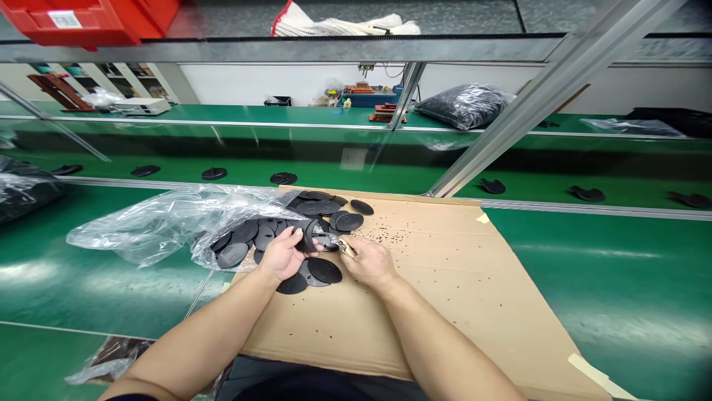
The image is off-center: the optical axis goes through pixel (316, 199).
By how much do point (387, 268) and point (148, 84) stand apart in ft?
12.085

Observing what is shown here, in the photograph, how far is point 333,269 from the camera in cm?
34.2

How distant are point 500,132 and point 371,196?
0.288 meters

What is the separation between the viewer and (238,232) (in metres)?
0.400

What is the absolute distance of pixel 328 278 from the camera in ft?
1.073

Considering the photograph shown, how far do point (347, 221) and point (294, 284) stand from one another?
20.3 centimetres

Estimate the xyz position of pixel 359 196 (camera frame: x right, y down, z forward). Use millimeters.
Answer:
(123, -12, 497)

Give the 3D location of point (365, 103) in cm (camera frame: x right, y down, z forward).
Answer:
(35.7, -92.2, 126.2)

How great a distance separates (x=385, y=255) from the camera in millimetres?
286

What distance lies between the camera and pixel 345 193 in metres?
0.503

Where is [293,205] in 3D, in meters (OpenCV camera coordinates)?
(-0.057, 0.019, 0.440)

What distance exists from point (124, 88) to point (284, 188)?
338.2 centimetres

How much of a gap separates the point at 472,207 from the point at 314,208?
1.370 ft

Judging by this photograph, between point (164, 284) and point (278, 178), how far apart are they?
1.380 feet

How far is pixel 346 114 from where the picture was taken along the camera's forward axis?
144.6cm

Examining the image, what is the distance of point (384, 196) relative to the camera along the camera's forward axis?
1.603ft

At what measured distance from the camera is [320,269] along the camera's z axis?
0.338m

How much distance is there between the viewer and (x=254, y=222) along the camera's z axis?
0.424 meters
